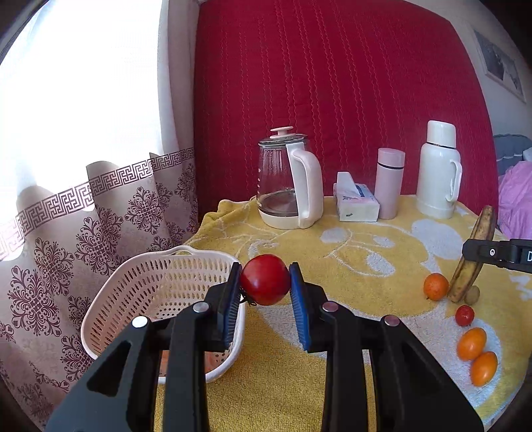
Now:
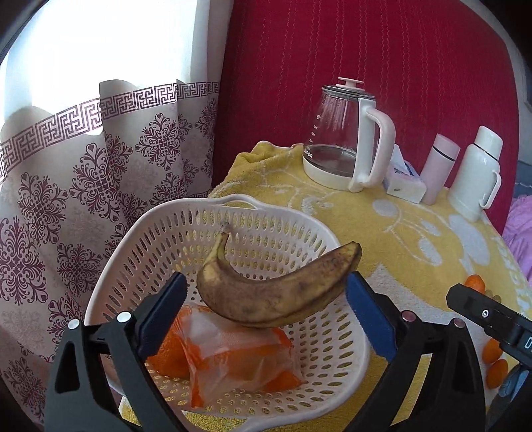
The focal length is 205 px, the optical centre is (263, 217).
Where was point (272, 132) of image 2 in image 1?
[245, 186]
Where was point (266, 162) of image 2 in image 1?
[224, 217]
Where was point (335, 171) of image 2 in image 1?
[285, 213]
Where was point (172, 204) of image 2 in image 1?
[136, 258]
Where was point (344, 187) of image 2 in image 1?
[295, 225]
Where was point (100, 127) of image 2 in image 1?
[92, 204]
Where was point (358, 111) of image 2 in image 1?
[288, 157]
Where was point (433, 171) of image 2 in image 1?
[384, 186]
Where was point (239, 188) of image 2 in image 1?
[199, 243]
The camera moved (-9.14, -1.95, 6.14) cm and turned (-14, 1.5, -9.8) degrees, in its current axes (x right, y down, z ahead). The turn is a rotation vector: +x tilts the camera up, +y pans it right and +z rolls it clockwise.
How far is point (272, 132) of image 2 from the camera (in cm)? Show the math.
Match in image 1: (245, 186)
Lens distortion: too large to triangulate
Depth ~ 77.3 cm
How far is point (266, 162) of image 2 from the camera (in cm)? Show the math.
Match in image 1: (224, 217)
Lens distortion: small
Without the rotation = (224, 217) rotated by (14, -1.5, 9.8) degrees = (222, 158)
Shift in x = 222 - 266 = -44 px
Pixels from centre = 222 - 263 = -41 px
Depth = (focal length * move right - pixels from centre * move ahead) / shift = (205 * (-9.14) - (-41) * 6.14) / (-44) = (-1873.7 - (-251.74)) / (-44) = -1621.96 / (-44) = 36.9 cm
